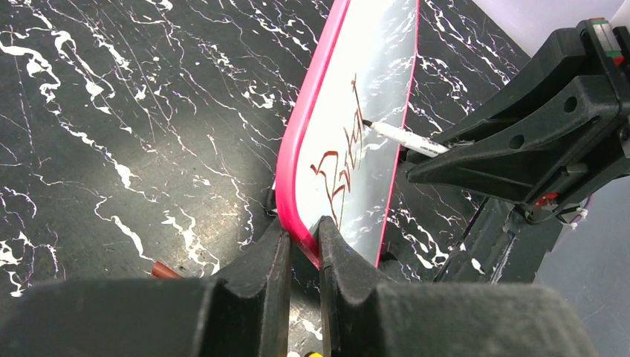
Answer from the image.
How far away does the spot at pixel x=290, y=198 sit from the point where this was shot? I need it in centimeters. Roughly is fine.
The camera is 11 centimeters from the spot at pixel x=290, y=198.

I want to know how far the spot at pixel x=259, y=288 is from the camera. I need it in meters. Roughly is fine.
The camera is 0.07 meters from the spot at pixel x=259, y=288.

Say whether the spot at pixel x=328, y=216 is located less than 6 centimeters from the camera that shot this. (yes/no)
no

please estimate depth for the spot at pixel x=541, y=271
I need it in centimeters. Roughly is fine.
Estimated at 47 centimeters.

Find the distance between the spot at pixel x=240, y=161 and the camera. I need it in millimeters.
Somewhere near 384 millimeters.

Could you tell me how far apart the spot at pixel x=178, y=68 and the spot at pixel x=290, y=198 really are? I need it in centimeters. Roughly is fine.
Around 36 centimeters, point to point.

